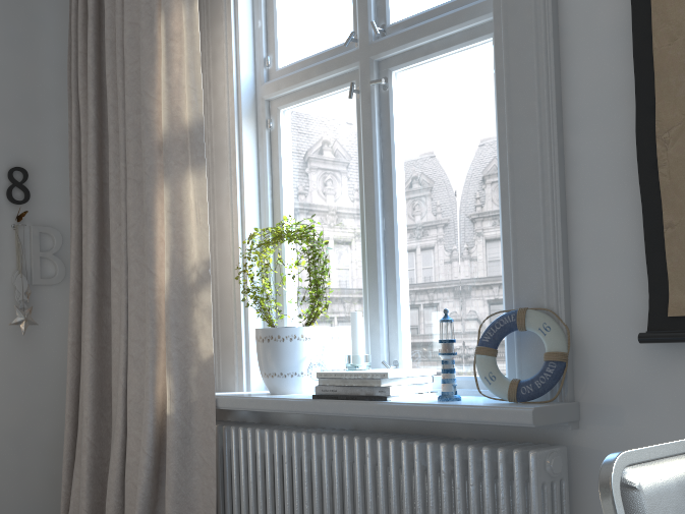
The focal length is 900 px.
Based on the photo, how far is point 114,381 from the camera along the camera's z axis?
3.14 m

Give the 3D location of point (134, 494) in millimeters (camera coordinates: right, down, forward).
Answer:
(-707, 808, 2997)

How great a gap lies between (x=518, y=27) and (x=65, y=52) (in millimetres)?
2216

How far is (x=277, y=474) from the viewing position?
2676 mm

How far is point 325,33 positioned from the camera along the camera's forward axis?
2.99 meters

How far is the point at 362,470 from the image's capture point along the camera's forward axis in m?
2.43

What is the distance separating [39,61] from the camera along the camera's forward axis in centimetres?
370

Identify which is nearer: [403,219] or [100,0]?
[403,219]

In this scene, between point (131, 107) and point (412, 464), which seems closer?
point (412, 464)

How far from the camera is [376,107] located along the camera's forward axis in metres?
2.76

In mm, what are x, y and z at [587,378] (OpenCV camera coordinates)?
(566, 281, 2113)

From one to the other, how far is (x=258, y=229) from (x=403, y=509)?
1.05 meters

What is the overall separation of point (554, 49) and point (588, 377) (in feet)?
2.53

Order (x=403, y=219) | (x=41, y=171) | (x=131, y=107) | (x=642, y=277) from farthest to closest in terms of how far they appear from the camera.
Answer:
1. (x=41, y=171)
2. (x=131, y=107)
3. (x=403, y=219)
4. (x=642, y=277)

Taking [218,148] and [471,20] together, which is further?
[218,148]

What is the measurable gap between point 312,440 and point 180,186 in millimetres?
960

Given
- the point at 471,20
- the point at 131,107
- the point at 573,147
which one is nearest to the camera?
the point at 573,147

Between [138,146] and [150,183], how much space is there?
0.66 ft

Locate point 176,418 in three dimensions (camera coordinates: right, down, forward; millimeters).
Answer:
(-537, 524, 2873)

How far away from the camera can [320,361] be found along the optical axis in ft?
8.99

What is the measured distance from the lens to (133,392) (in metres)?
3.03

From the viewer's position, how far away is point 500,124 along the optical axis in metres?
2.30

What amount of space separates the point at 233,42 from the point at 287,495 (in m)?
1.54
